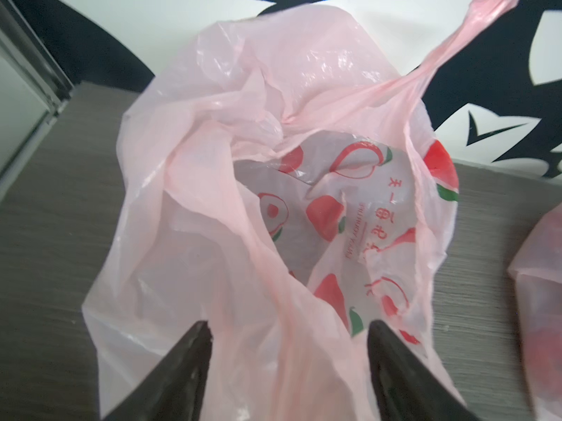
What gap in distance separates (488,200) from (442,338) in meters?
0.215

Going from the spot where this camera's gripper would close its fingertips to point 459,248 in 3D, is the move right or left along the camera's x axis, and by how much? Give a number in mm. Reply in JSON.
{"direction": "right", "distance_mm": 223}

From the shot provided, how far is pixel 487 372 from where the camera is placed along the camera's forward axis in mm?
240

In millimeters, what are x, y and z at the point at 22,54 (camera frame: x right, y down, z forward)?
(-305, -173, 274)

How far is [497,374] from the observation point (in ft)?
0.788

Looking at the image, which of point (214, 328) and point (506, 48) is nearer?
point (214, 328)

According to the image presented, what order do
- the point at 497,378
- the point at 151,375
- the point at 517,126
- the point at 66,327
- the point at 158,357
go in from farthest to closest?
the point at 517,126 → the point at 497,378 → the point at 66,327 → the point at 158,357 → the point at 151,375

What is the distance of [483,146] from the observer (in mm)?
334

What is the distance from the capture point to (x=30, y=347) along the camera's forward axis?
19.1 cm

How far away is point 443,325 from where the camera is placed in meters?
0.253

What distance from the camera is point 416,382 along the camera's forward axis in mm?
65

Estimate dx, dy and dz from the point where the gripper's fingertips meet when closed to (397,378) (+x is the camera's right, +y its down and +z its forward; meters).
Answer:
(0.034, -0.001, -0.025)

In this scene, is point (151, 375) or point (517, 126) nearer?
point (151, 375)

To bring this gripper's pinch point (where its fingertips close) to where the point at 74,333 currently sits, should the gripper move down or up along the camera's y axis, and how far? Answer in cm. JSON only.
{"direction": "down", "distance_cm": 4.8}

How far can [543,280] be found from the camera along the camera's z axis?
0.959ft

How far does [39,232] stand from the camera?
22.9 centimetres

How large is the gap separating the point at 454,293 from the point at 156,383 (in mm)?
311

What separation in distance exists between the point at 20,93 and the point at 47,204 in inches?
6.23

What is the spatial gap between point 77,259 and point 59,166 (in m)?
0.113

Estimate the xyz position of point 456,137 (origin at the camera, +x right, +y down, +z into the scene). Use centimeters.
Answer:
(24.6, -9.6, 32.6)

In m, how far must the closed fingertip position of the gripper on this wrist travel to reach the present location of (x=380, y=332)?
0.038

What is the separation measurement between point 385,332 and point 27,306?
280mm

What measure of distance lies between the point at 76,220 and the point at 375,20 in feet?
1.117

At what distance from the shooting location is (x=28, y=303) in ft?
0.666

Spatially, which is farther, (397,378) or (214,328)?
(214,328)

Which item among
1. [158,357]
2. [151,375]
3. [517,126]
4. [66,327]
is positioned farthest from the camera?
[517,126]

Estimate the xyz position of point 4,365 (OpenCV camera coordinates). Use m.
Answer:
(-0.212, 0.111, 0.184)
